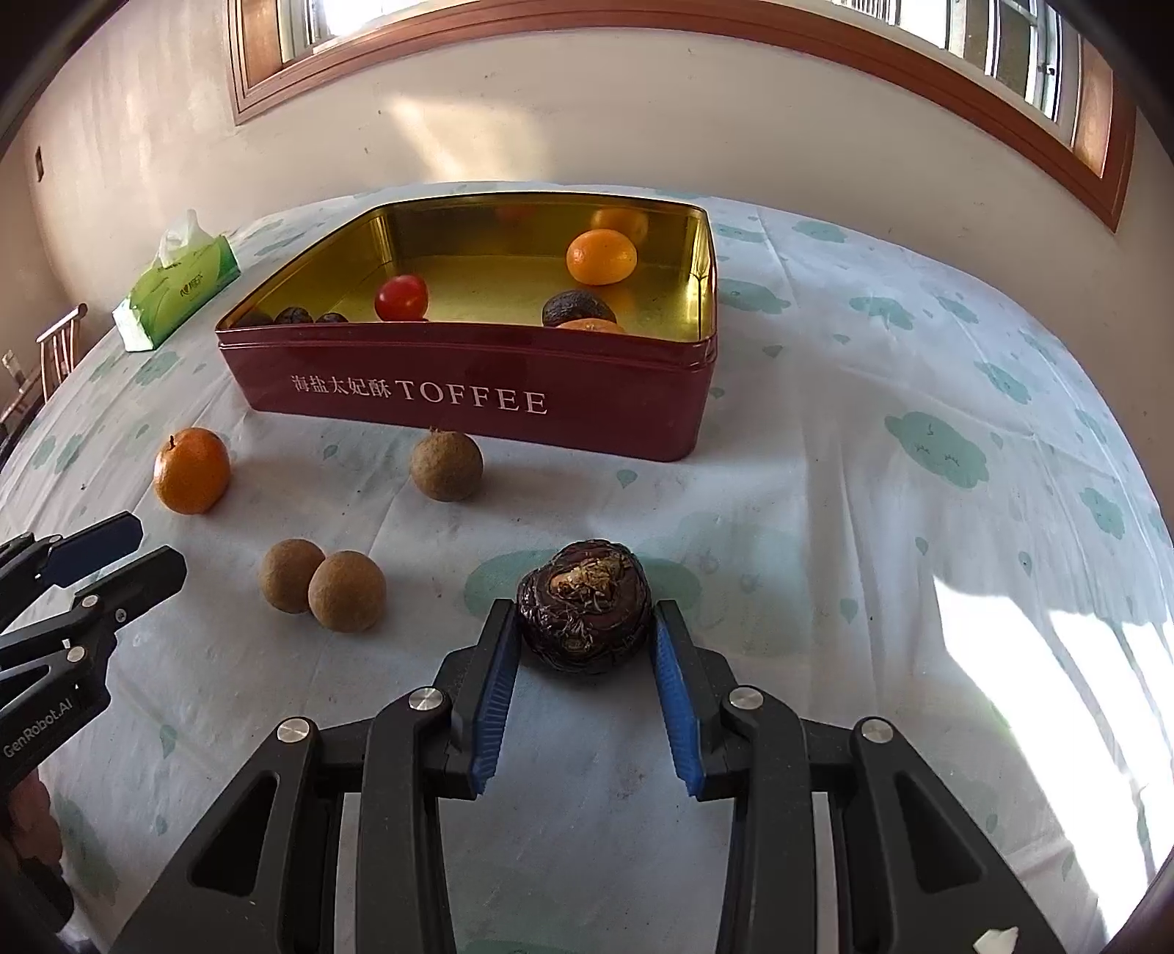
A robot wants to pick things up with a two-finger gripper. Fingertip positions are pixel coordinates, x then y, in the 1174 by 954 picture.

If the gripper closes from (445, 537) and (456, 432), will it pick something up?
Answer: No

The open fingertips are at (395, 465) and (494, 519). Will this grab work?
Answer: Yes

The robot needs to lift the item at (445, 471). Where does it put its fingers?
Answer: [[398, 481], [506, 479]]

